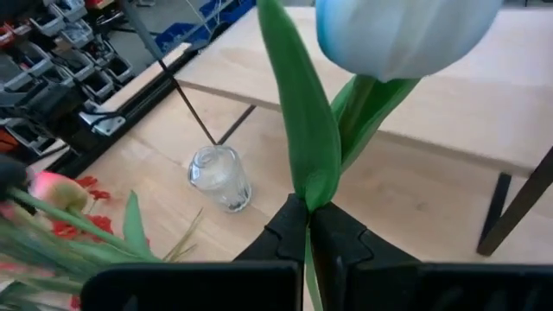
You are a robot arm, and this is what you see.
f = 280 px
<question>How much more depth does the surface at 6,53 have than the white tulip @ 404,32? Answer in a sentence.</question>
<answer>Measured from the camera, the surface at 6,53 sits behind the white tulip @ 404,32 by 1545 millimetres.</answer>
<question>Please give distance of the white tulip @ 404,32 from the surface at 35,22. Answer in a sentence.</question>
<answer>Measured in 3D, the distance from the white tulip @ 404,32 to the surface at 35,22 is 2259 millimetres.</answer>
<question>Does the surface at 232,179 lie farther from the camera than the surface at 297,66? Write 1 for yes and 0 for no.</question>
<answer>1</answer>
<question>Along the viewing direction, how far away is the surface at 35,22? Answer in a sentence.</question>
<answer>The camera sees the surface at 35,22 at a depth of 1624 millimetres.</answer>
